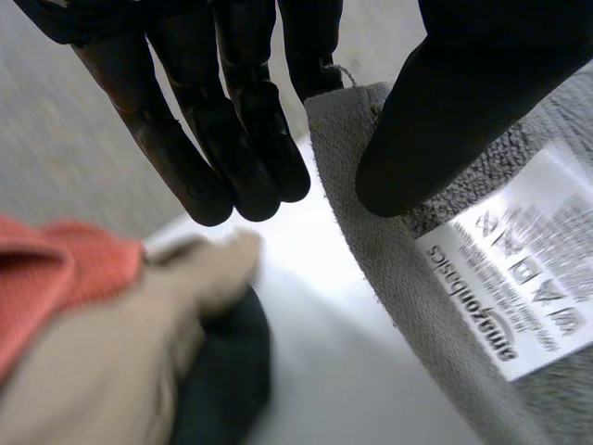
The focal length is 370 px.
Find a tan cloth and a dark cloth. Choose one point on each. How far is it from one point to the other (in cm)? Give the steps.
Tan cloth: pixel (95, 379), depth ≈ 17.3 cm
Dark cloth: pixel (225, 388), depth ≈ 19.1 cm
Gap in the image plane ≈ 6.0 cm
Depth gap = 19.1 - 17.3 = 1.8 cm
Distance = √(gap in the image plane² + depth gap²) = √(6.0² + 1.8²) = 6.3 cm
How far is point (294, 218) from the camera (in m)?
0.389
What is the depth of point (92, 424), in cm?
15.8
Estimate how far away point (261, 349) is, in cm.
22.6
